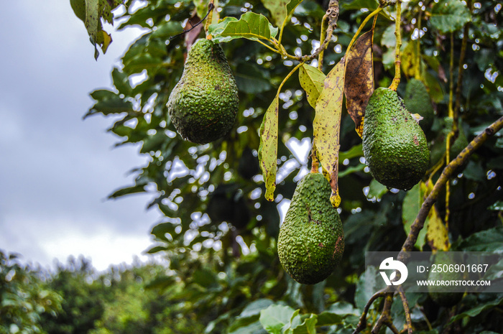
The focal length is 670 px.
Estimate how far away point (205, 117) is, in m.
0.609
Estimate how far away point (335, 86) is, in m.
0.605
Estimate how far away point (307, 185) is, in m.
0.645
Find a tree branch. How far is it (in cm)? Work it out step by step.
Location: (441, 182)
Endpoints: (398, 258), (501, 116)
Apparent size = √((501 - 398)² + (258 - 116)²) = 175 px
Physical size ≈ 18.0 cm
Depth = focal length × physical size / apparent size = 670 × 18.0 / 175 = 68.9 cm
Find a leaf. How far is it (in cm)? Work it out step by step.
Location: (330, 126)
Endpoints: (333, 205), (343, 58)
Apparent size = √((343 - 333)² + (205 - 58)²) = 147 px
Physical size ≈ 13.2 cm
Depth = focal length × physical size / apparent size = 670 × 13.2 / 147 = 60.2 cm
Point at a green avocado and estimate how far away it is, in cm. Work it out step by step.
Location: (310, 232)
Endpoints: (307, 284), (315, 173)
Apparent size = √((315 - 307)² + (284 - 173)²) = 111 px
Physical size ≈ 10.1 cm
Depth = focal length × physical size / apparent size = 670 × 10.1 / 111 = 61.0 cm
